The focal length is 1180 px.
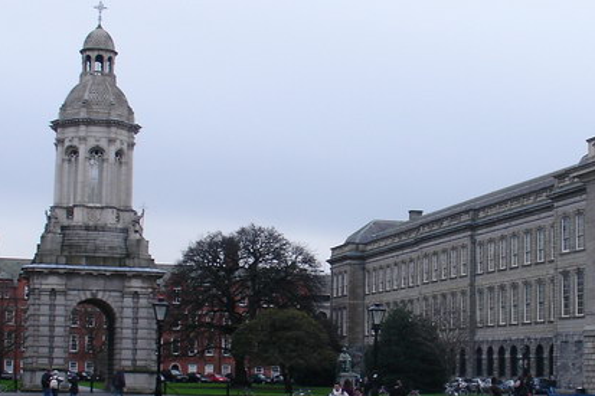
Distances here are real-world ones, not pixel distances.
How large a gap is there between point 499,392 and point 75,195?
182ft

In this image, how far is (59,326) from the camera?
234 feet

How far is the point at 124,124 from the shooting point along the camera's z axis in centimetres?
7382

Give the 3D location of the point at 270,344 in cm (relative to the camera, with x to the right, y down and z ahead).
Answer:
(-177, 953, 7587)

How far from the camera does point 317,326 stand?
256ft

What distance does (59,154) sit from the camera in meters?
74.3

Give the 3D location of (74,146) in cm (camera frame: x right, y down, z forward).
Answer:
(-1372, -314, 7346)

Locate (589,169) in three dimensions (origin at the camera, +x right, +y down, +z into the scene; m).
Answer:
(14.82, -1.46, 59.32)

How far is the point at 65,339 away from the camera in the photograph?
2804 inches

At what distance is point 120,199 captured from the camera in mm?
74979

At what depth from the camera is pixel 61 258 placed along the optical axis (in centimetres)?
7212

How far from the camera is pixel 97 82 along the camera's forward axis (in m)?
75.0

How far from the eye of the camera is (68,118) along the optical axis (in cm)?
7341
